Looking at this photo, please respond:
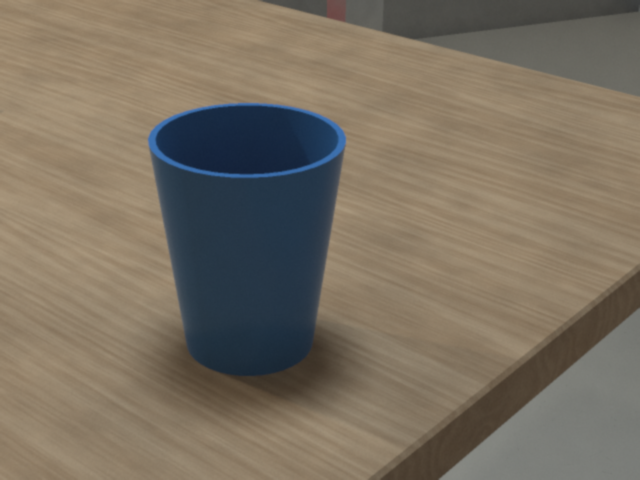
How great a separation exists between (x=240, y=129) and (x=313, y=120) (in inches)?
1.37

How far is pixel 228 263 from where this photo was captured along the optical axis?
446 millimetres

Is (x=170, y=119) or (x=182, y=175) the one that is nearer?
(x=182, y=175)

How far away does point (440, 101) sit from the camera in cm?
78.4

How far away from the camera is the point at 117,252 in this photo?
22.66 inches

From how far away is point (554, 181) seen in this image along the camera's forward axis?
2.183 feet

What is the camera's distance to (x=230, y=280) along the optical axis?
450 mm

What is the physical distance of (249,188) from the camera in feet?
1.395

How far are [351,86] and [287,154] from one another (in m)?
0.323

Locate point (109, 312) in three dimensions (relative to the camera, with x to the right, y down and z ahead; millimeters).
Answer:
(-98, 34, 522)

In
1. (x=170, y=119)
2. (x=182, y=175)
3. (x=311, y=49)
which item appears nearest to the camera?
(x=182, y=175)

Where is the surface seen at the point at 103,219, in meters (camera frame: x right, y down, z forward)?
(-0.118, -0.011, 0.609)

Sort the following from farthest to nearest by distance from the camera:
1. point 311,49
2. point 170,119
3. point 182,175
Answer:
point 311,49, point 170,119, point 182,175

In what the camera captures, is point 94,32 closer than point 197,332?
No

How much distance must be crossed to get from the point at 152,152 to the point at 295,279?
0.077 meters

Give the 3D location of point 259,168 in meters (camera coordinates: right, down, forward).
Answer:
(-0.027, -0.032, 0.501)

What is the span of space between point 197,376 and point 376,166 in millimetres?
243

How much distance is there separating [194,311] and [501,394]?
0.137 meters

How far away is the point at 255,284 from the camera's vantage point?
17.76 inches

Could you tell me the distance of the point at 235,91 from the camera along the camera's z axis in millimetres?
794

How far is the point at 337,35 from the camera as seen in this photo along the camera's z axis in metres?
0.918

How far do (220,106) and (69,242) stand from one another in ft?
0.465
